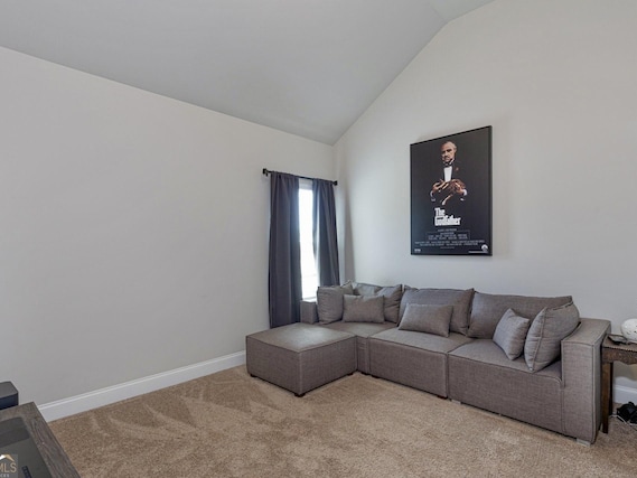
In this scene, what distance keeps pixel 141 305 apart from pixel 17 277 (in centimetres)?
90

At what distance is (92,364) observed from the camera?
279 centimetres

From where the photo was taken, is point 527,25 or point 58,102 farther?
point 527,25

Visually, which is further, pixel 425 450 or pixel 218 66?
pixel 218 66

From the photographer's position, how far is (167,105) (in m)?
3.26

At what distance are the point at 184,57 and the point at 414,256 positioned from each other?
117 inches

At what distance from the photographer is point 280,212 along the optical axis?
13.4ft

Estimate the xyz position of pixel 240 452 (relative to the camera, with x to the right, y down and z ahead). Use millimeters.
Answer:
(-476, 1292, 2198)

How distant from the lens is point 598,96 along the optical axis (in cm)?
297

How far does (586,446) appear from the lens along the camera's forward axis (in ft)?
7.49

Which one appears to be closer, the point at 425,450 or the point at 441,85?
the point at 425,450

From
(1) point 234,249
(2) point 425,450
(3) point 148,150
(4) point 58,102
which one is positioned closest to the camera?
(2) point 425,450

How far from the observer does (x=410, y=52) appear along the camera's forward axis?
3.94 meters

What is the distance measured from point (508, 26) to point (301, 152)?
2390 millimetres

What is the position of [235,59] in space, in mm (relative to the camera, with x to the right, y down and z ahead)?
(-725, -1558, 3161)

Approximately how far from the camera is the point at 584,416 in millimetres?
2280

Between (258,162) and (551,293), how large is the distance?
3.06 meters

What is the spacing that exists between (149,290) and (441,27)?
384cm

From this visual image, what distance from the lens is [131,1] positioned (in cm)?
240

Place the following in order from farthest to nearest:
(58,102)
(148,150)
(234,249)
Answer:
(234,249), (148,150), (58,102)

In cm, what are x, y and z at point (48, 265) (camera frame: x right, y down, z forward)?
(-196, 20, 258)

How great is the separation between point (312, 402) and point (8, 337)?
2.20m

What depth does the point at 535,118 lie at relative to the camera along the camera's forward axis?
326 centimetres
